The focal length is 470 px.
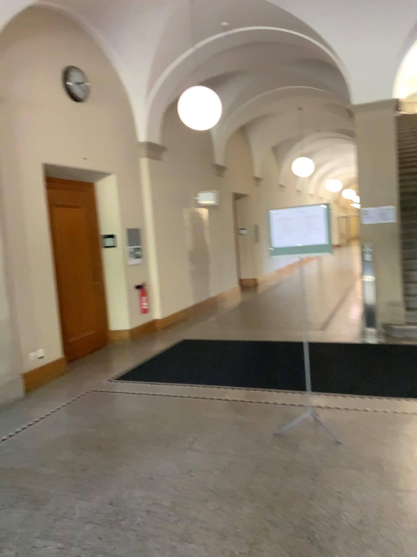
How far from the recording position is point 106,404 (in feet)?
15.0

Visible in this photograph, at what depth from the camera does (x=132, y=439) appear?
3.77 metres

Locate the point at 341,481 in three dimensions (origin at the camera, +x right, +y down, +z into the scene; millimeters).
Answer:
(849, 1324, 2961)

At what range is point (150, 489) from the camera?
3.02 meters

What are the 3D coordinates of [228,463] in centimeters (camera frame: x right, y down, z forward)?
(14, 135, 328)

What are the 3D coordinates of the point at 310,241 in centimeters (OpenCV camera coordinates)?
(80, -24, 361)

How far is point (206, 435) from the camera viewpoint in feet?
12.3

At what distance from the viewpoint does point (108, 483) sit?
10.3ft

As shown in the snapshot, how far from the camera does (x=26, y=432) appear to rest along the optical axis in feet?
13.3

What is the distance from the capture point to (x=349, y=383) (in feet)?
15.3

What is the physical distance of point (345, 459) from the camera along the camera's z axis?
3.22 meters

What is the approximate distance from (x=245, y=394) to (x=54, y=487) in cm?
206

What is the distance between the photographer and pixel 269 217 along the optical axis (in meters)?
3.67

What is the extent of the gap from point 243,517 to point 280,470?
56cm

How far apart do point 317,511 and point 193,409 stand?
183cm
